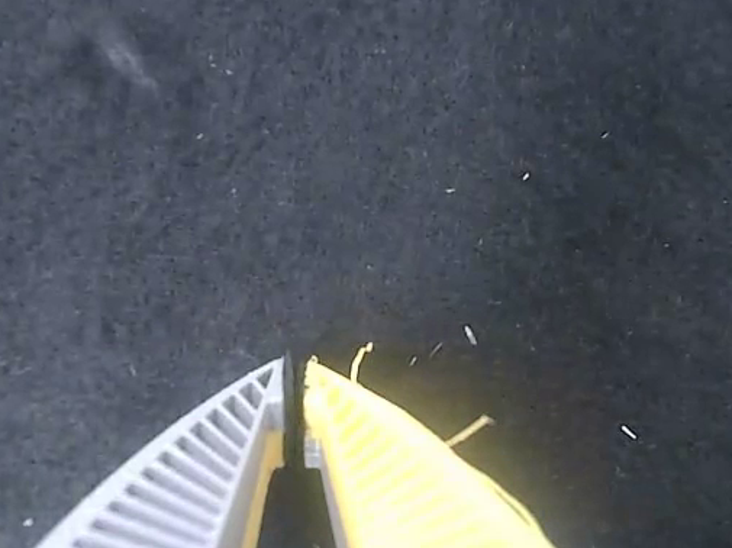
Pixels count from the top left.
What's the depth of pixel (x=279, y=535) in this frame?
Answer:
Around 12.7 cm
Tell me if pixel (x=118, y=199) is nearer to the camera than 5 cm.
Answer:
No
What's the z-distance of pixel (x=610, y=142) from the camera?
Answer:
Around 14.0 cm
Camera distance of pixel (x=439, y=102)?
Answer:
Around 13.6 cm
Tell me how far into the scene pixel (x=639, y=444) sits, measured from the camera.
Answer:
Around 13.7 cm
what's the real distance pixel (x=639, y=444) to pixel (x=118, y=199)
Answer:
Around 11.6 cm
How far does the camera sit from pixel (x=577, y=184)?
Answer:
Around 13.9 cm
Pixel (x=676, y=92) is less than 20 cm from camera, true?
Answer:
Yes
